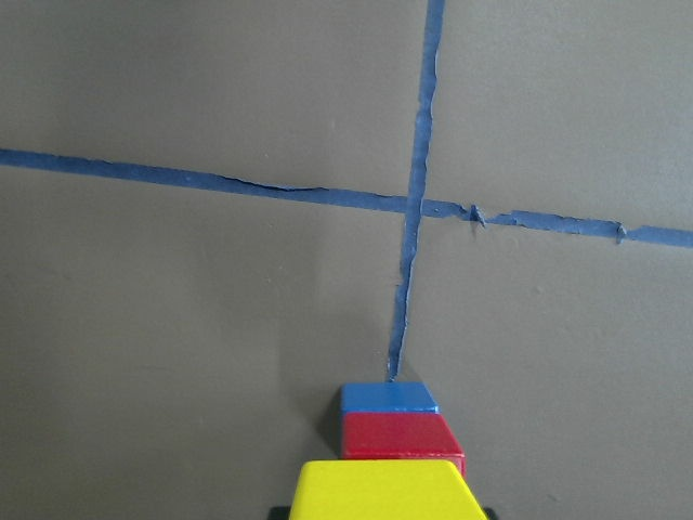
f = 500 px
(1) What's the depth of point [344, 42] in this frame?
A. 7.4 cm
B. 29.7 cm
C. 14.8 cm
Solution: B
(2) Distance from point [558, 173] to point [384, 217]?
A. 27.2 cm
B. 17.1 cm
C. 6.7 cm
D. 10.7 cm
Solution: D
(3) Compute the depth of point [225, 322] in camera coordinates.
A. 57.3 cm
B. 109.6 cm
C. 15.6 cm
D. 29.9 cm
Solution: D
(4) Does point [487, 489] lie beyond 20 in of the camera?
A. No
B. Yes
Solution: A
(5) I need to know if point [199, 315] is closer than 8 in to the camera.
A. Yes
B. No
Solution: B
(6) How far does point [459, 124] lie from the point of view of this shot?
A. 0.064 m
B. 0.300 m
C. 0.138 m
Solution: B
